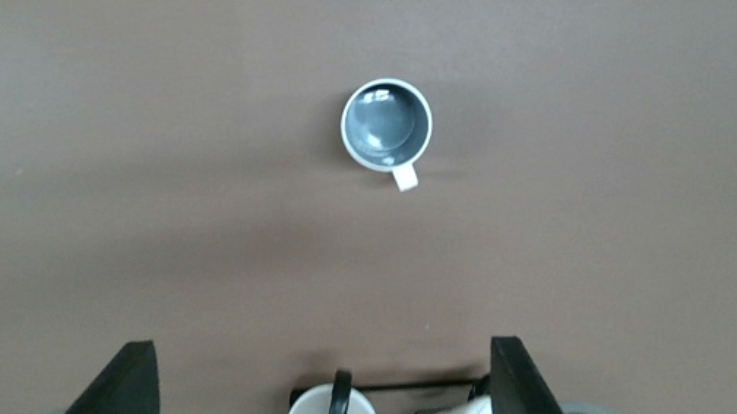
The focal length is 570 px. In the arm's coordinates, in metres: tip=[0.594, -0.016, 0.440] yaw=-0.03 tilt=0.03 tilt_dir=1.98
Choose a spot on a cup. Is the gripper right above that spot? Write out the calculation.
Cup: at (385, 117)
Where the gripper would land: (353, 162)
Gap right in the image ≈ 0.034 m
Gap up in the image ≈ 0.047 m
Image right, in the arm's axes = (cos(yaw), sin(yaw)) = (cos(-0.03), sin(-0.03)) = (1.000, -0.030)
Image up, in the arm's axes = (-sin(yaw), cos(yaw)) = (0.030, 1.000)
Move = gap right × image right + gap up × image up = 0.034 × (1.000, -0.030) + 0.047 × (0.030, 1.000) = (0.035, 0.046) m
Target = tip + move = (0.594, -0.016) + (0.035, 0.046) = (0.629, 0.030) m
Length of the move = √(0.035² + 0.046²) = 0.058 m
Lined up (within 0.02 m)? 0.058 ≥ 0.02, so no
